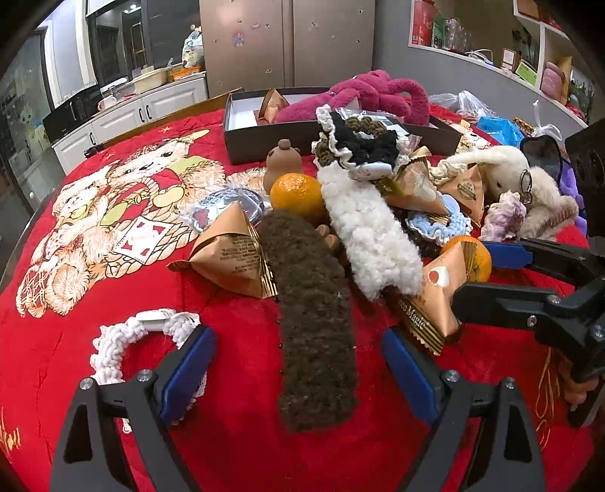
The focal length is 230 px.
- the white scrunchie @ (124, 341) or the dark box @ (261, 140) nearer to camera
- Pretty sure it's the white scrunchie.
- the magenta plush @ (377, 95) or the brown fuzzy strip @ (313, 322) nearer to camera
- Pretty sure it's the brown fuzzy strip.
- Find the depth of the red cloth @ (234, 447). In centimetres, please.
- 7.7 cm from the camera.
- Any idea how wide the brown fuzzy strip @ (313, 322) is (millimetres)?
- Just about 30 mm.
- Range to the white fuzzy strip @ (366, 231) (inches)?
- Around 4.1 in.
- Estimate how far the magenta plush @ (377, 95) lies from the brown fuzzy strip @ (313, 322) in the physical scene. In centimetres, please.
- It comes to 32.0 cm.
